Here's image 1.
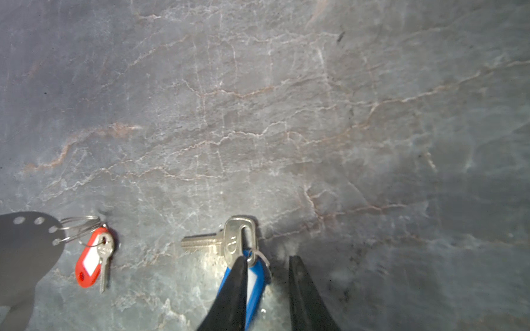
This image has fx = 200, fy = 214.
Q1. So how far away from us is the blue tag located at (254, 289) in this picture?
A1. 4.0 inches

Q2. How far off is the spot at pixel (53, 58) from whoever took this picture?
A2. 7.8 inches

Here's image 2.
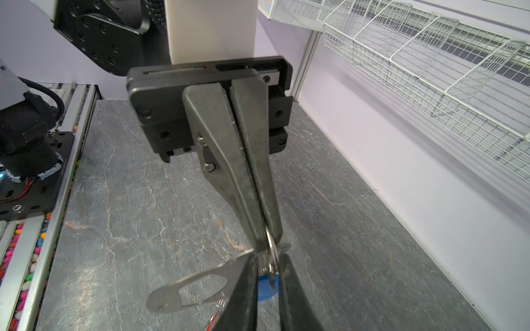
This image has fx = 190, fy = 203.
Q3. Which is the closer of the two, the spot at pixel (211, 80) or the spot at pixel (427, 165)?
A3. the spot at pixel (211, 80)

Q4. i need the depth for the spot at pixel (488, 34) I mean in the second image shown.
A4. 13.5 inches

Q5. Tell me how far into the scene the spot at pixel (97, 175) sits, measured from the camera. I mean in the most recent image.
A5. 14.9 inches

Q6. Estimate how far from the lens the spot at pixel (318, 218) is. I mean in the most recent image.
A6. 17.6 inches

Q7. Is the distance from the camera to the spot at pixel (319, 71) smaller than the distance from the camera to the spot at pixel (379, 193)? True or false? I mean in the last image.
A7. false

